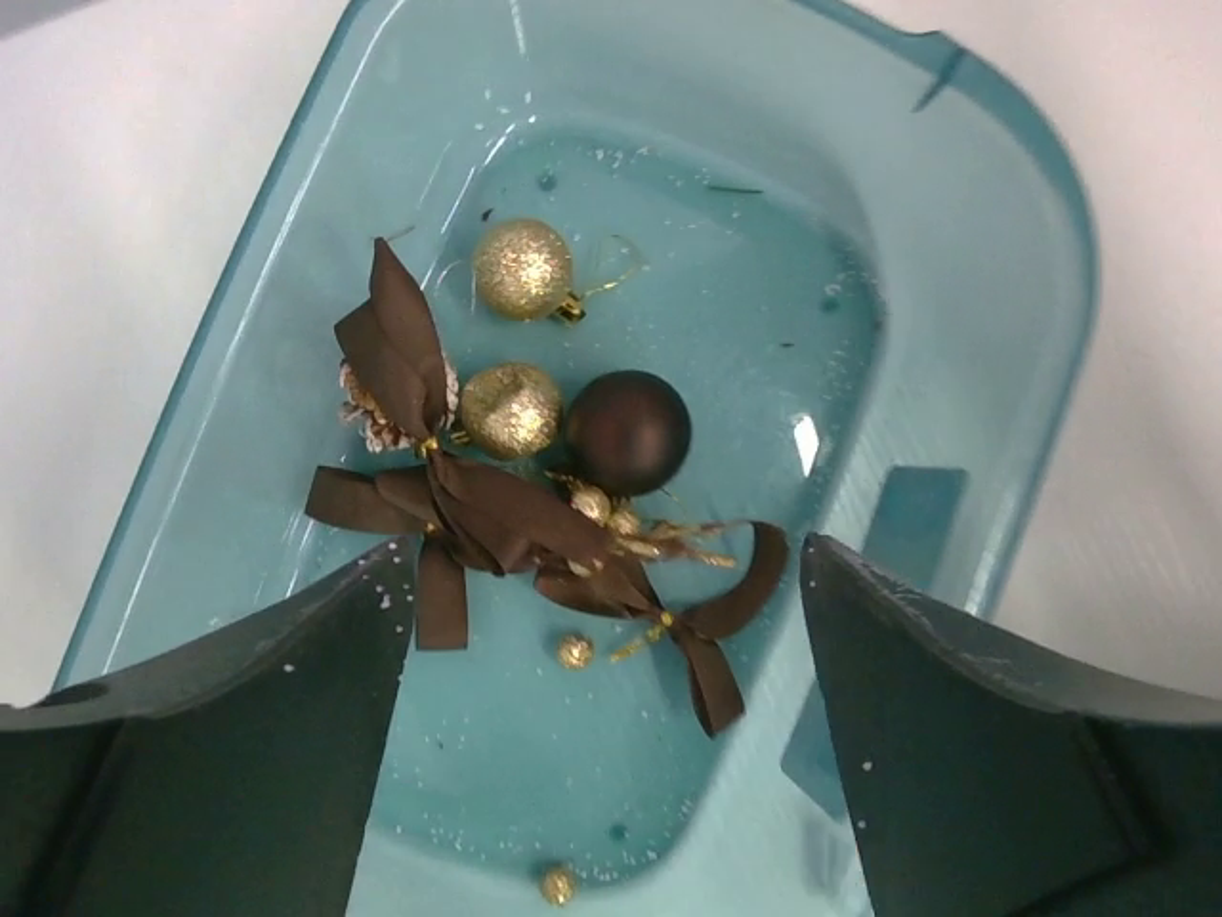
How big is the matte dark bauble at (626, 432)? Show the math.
Actual size ≈ 4.5 cm
Endpoints: (570, 452), (688, 412)
Size in the image = √((688 - 570)² + (452 - 412)²) = 125 px
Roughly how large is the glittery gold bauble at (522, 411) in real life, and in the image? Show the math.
Actual size ≈ 3.7 cm
Endpoints: (459, 411), (560, 411)
Size in the image = 560 - 459 = 101 px
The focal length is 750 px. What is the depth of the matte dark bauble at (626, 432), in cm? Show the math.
Distance from the camera = focal length · actual size / size in the image = 750 · 4.5 / 125 = 27.0 cm
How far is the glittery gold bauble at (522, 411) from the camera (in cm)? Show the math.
Distance from the camera = focal length · actual size / size in the image = 750 · 3.7 / 101 = 27.5 cm
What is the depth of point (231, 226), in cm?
29.4
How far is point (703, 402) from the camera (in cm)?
31.0
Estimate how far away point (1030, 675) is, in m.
0.08
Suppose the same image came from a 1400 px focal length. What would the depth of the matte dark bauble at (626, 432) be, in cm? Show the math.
Distance from the camera = focal length · actual size / size in the image = 1400 · 4.5 / 125 = 50.4 cm
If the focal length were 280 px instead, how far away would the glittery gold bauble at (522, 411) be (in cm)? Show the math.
Distance from the camera = focal length · actual size / size in the image = 280 · 3.7 / 101 = 10.3 cm
